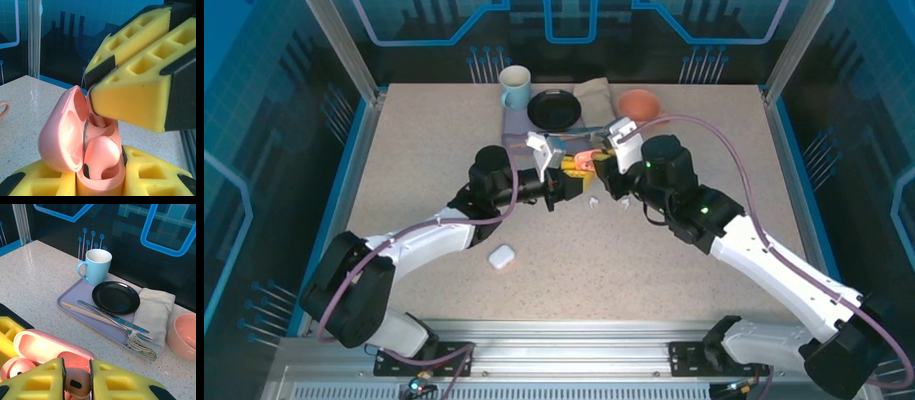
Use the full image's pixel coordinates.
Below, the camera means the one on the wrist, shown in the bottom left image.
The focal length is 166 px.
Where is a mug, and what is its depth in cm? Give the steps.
Position in the image: (97, 266)
Opposite edges: (85, 280), (106, 251)
Apparent span = sqrt((106 - 85)**2 + (280 - 251)**2) = 36 px
Physical span ~ 11.5 cm
Distance = focal length * physical span / apparent span = 166 * 11.5 / 36 = 53.0 cm
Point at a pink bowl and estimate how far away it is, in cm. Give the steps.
Position in the image: (191, 336)
Opposite edges: (188, 312), (188, 360)
Apparent span = 360 - 312 = 48 px
Physical span ~ 11.6 cm
Distance = focal length * physical span / apparent span = 166 * 11.6 / 48 = 40.1 cm
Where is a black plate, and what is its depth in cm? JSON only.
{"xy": [116, 297], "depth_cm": 52.7}
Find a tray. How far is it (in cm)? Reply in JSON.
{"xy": [75, 297], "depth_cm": 53.4}
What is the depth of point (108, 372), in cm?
7.3
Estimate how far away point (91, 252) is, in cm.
54.1
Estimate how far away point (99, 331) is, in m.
0.443
